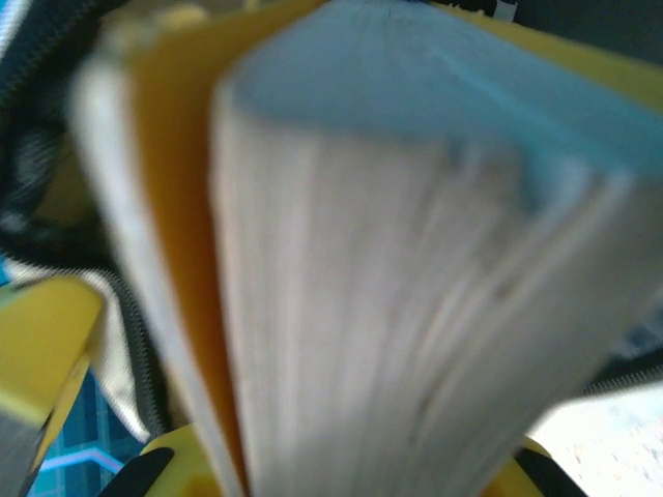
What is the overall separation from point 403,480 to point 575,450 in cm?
22.5

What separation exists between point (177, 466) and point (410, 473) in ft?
0.112

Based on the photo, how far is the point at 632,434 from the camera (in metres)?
0.201

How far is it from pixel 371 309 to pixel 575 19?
23.8cm

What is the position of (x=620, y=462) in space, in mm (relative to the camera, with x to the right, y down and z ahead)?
(148, 108, 207)

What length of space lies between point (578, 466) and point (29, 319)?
0.887 ft

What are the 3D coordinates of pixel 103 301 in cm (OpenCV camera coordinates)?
(-7.3, 1.6, 12.8)

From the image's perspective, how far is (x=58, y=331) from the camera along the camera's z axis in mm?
116

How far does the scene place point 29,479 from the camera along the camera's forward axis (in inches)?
4.56

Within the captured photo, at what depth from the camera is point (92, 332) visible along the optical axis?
0.126m

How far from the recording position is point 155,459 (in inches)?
2.38

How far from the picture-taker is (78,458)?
2.318 ft

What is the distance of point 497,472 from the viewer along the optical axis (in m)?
0.056

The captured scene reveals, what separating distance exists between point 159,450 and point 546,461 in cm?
5.9

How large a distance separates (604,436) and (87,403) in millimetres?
815

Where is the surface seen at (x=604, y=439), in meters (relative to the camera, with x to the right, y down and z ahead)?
(0.144, 0.099, 0.212)

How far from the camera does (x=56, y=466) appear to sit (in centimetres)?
69.0

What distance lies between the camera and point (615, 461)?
20.9 centimetres
